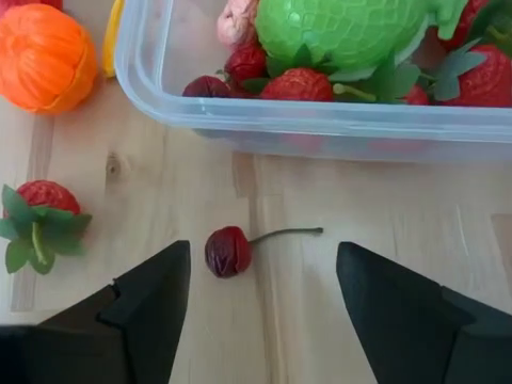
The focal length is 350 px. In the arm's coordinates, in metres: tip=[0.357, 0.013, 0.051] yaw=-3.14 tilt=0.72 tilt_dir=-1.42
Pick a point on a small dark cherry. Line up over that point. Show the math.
Small dark cherry: at (227, 253)
Spot straight below the gripper: (270, 275)
Offset right in the image ~ -0.016 m
Offset up in the image ~ 0.007 m
Image right, in the arm's axes = (cos(yaw), sin(yaw)) = (cos(-3.14), sin(-3.14)) = (-1.000, -0.002)
Image up, in the arm's axes = (-sin(yaw), cos(yaw)) = (0.002, -1.000)
Move = offset right * image right + offset up * image up = -0.016 * (-1.000, -0.002) + 0.007 * (0.002, -1.000) = (0.016, -0.007) m
Goal = tip + move = (0.357, 0.013) + (0.016, -0.007) = (0.373, 0.006) m
Distance to move = sqrt(0.016**2 + (-0.007)**2) = 0.017 m
Lined up before the move (within 0.02 m)? 0.017 < 0.02, so yes
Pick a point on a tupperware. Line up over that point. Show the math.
Tupperware: at (337, 121)
Spot straight below the gripper: (270, 275)
Offset right in the image ~ 0.023 m
Offset up in the image ~ 0.036 m
Image right, in the arm's axes = (cos(yaw), sin(yaw)) = (cos(-3.14), sin(-3.14)) = (-1.000, -0.002)
Image up, in the arm's axes = (-sin(yaw), cos(yaw)) = (0.002, -1.000)
Move = offset right * image right + offset up * image up = 0.023 * (-1.000, -0.002) + 0.036 * (0.002, -1.000) = (-0.023, -0.036) m
Goal = tip + move = (0.357, 0.013) + (-0.023, -0.036) = (0.334, -0.023) m
Distance to move = sqrt((-0.023)**2 + (-0.036)**2) = 0.043 m
Lined up before the move (within 0.02 m)? 0.043 >= 0.02, so no
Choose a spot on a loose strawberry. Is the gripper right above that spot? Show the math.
Loose strawberry: at (41, 211)
Spot straight below the gripper: (270, 275)
Offset right in the image ~ -0.093 m
Offset up in the image ~ 0.023 m
Image right, in the arm's axes = (cos(yaw), sin(yaw)) = (cos(-3.14), sin(-3.14)) = (-1.000, -0.002)
Image up, in the arm's axes = (-sin(yaw), cos(yaw)) = (0.002, -1.000)
Move = offset right * image right + offset up * image up = -0.093 * (-1.000, -0.002) + 0.023 * (0.002, -1.000) = (0.093, -0.023) m
Goal = tip + move = (0.357, 0.013) + (0.093, -0.023) = (0.450, -0.010) m
Distance to move = sqrt(0.093**2 + (-0.023)**2) = 0.096 m
Lined up (within 0.02 m)? 0.096 >= 0.02, so no
